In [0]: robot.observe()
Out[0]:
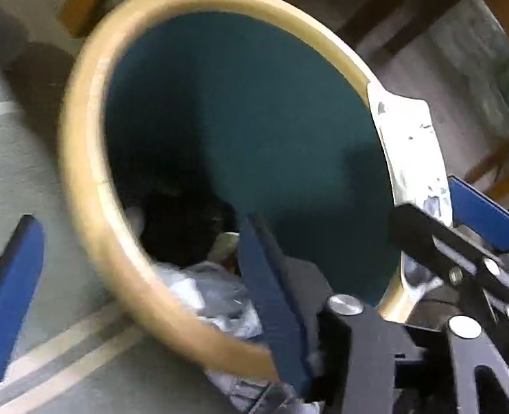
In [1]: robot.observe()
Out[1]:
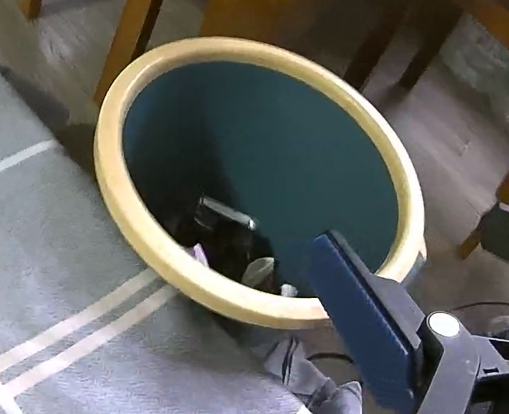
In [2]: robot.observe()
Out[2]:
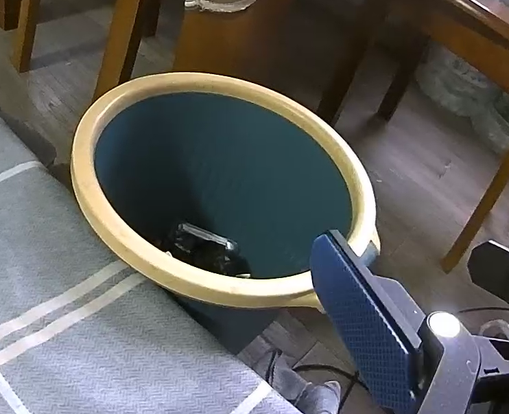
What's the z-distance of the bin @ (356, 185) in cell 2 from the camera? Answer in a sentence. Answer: In camera coordinates, the bin @ (356, 185) in cell 2 has a depth of 0.381 metres.
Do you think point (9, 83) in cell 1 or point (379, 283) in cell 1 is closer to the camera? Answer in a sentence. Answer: When point (9, 83) in cell 1 and point (379, 283) in cell 1 are compared by distance to the camera, the closer is point (379, 283) in cell 1.
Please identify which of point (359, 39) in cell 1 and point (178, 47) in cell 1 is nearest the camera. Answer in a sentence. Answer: Comparing point (359, 39) in cell 1 with point (178, 47) in cell 1, the nearer to the camera is point (178, 47) in cell 1.
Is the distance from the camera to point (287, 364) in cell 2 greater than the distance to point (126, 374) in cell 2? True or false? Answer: true
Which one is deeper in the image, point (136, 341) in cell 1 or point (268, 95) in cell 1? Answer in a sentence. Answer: Of point (268, 95) in cell 1 and point (136, 341) in cell 1, the one sitting further away is point (268, 95) in cell 1.
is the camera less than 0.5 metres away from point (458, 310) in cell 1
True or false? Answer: false
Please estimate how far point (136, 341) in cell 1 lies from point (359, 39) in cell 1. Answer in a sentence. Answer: Between point (136, 341) in cell 1 and point (359, 39) in cell 1, the distance is 1.072 metres.
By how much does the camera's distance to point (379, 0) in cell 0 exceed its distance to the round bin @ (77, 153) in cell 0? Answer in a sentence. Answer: From the camera, point (379, 0) in cell 0 is more distant than the round bin @ (77, 153) in cell 0 by 0.427 metres.
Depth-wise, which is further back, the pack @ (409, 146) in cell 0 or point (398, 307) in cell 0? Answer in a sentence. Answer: For the pack @ (409, 146) in cell 0 versus point (398, 307) in cell 0, the deeper object is point (398, 307) in cell 0.
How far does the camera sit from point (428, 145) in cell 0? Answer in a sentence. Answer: The range from the camera to point (428, 145) in cell 0 is 0.201 metres.
